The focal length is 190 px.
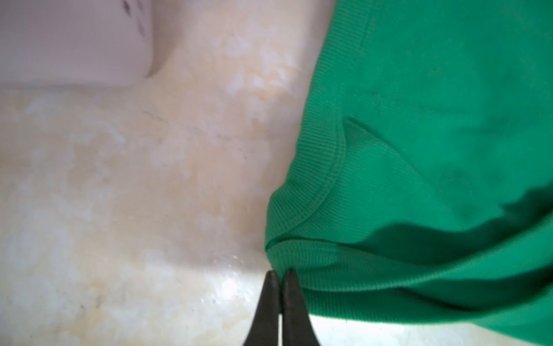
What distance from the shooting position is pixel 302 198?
0.358 feet

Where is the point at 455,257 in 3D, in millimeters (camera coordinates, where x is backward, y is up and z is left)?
(-111, -46, -101)

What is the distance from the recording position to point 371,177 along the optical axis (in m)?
0.107

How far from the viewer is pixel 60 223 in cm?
11.9

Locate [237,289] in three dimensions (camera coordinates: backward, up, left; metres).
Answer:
(-0.120, -0.068, 0.026)

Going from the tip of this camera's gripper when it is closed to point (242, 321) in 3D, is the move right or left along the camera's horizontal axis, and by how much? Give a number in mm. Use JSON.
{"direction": "left", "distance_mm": 22}

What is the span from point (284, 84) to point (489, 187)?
0.127 m

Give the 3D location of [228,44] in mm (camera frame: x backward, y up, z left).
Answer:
(-116, 71, 30)

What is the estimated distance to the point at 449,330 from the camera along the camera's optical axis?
4.65 inches

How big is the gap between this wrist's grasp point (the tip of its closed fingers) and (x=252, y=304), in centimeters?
4.0

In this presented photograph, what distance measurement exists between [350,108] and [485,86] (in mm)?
74

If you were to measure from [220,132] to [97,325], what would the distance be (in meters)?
0.136

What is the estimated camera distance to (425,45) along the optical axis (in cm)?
10.8

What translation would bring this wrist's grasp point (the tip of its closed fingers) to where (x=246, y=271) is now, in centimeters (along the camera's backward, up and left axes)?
(-2.5, -0.7, 2.0)

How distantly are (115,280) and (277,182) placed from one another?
4.54 inches

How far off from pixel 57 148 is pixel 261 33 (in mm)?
140

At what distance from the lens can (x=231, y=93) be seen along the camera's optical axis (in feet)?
0.382

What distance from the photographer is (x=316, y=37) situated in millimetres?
114

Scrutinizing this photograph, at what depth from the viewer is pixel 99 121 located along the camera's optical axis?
117mm

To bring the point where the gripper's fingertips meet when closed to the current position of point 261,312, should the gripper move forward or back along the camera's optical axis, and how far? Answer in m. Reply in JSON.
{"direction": "back", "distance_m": 0.027}

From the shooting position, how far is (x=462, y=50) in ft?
0.352
